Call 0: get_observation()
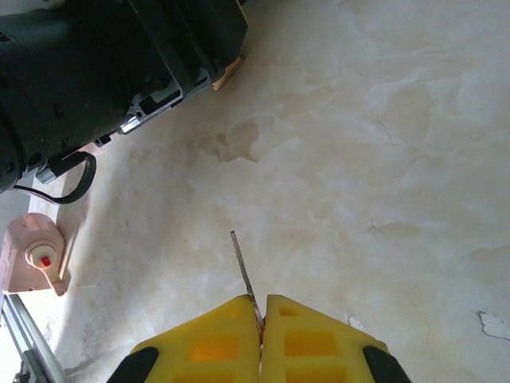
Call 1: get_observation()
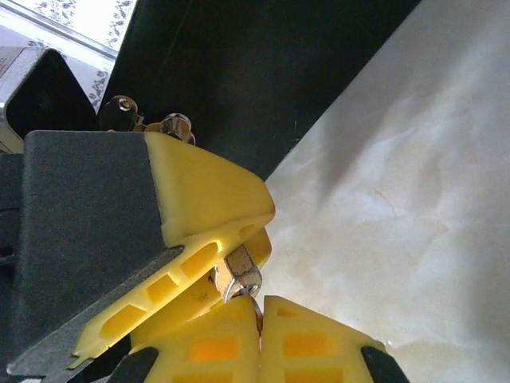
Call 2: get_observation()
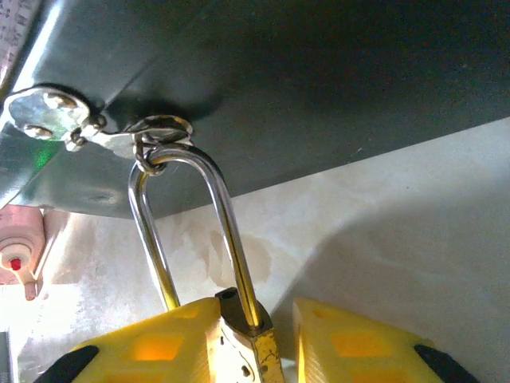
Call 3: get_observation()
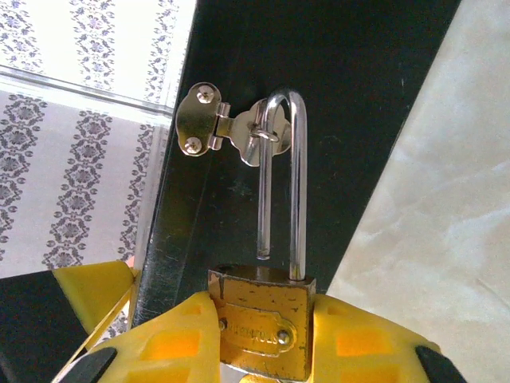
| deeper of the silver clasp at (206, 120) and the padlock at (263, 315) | the silver clasp |
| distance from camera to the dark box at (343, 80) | 4.2 inches |
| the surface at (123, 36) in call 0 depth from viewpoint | 5.3 inches |
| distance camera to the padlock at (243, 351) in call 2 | 3.7 inches |
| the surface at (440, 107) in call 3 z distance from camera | 4.3 inches |
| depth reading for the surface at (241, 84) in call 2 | 2.5 inches |
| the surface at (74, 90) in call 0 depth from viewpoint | 4.8 inches |
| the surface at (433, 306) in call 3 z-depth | 3.9 inches |
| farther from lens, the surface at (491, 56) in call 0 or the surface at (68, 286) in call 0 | the surface at (68, 286) in call 0 |
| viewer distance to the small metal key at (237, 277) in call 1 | 3.5 inches |
